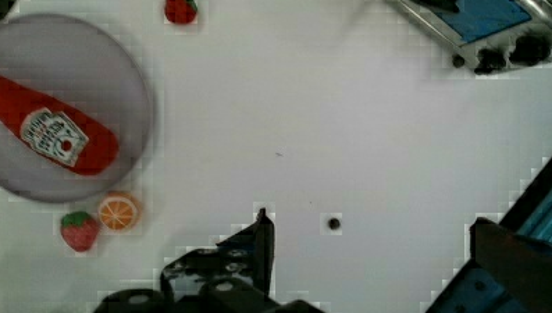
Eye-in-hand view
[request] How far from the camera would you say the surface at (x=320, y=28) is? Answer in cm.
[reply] 47 cm
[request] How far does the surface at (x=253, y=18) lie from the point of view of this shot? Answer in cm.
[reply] 47 cm
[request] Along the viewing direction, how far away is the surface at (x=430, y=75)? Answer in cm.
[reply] 47 cm
